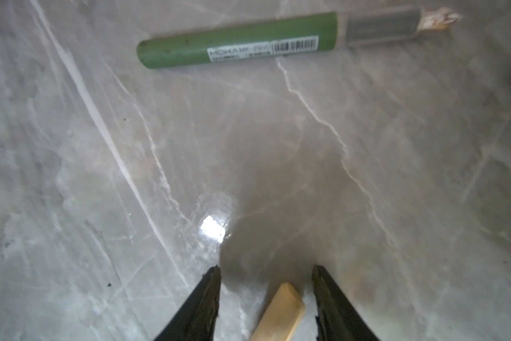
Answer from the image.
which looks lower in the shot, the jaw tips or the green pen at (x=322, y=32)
The jaw tips.
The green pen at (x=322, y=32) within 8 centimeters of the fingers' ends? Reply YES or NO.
NO.
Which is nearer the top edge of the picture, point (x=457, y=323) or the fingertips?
The fingertips.
